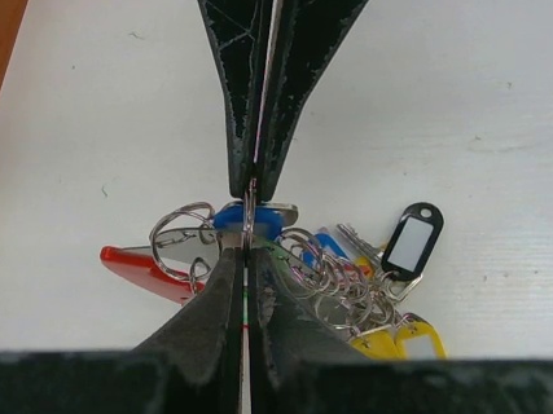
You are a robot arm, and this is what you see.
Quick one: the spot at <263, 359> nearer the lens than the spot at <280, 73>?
Yes.

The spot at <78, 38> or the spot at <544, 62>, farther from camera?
The spot at <78, 38>.

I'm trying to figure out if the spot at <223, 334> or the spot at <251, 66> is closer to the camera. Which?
The spot at <223, 334>.

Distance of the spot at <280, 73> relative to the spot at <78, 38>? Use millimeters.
361 mm.

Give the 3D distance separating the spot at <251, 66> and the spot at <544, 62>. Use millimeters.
255 mm.

